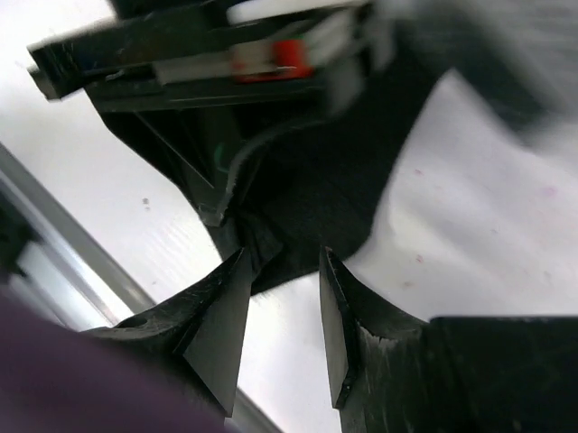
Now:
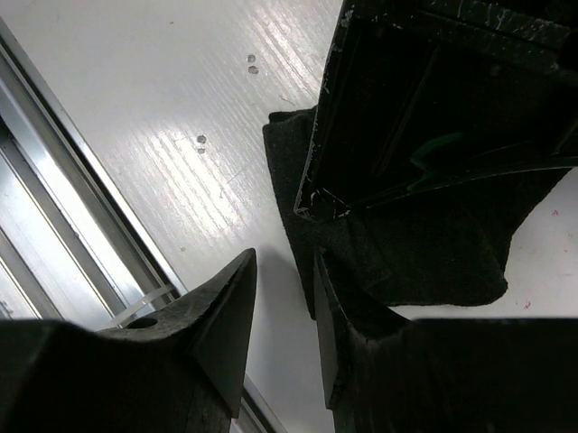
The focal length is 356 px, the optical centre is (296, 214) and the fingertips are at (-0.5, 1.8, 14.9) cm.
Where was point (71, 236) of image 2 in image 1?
[87, 289]
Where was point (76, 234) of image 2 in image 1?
[90, 287]
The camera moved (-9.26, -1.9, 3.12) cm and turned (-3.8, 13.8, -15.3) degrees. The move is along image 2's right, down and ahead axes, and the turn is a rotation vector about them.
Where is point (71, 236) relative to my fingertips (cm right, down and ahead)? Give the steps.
Same point in image 1: (87, 289)
Lens distortion: small
With the camera's turn undone = (87, 289) rotated by (3.8, -13.8, 15.3) degrees = (-60, 196)
Disparity in x = -60 - 71 = -131 px
Pixels from centre = -60 - 296 = -356 px
Depth = (focal length * move right - pixels from centre * move ahead) / disparity = (356 * (-9.26) - (-356) * 3.12) / (-131) = (-3296.56 - (-1110.72)) / (-131) = -2185.84 / (-131) = 16.7 cm
Right of the camera = (x - centre x) * depth / focal length = (71 - 296) * 16.7 / 356 = -10.6 cm
Down from the camera = (y - centre y) * depth / focal length = (236 - 214) * 16.7 / 356 = 1.0 cm
From the fingertips = (right, down, depth) - fingertips = (-10.6, 1.0, 16.7) - (-0.5, 1.8, 14.9) = (-10.1, -0.8, 1.8) cm
Between the fingers? no
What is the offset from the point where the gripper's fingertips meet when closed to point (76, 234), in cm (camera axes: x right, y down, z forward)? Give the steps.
Same point in image 1: (90, 287)
Lens distortion: small
With the camera's turn undone = (90, 287) rotated by (3.8, -13.8, 15.3) degrees = (-55, 194)
Disparity in x = -55 - 76 = -131 px
Pixels from centre = -55 - 296 = -351 px
Depth = (focal length * move right - pixels from centre * move ahead) / disparity = (356 * (-9.26) - (-351) * 3.12) / (-131) = (-3296.56 - (-1095.12)) / (-131) = -2201.44 / (-131) = 16.8 cm
Right of the camera = (x - centre x) * depth / focal length = (76 - 296) * 16.8 / 356 = -10.4 cm
Down from the camera = (y - centre y) * depth / focal length = (234 - 214) * 16.8 / 356 = 0.9 cm
From the fingertips = (right, down, depth) - fingertips = (-10.4, 0.9, 16.8) - (-0.5, 1.8, 14.9) = (-9.9, -0.9, 1.9) cm
Between the fingers? no
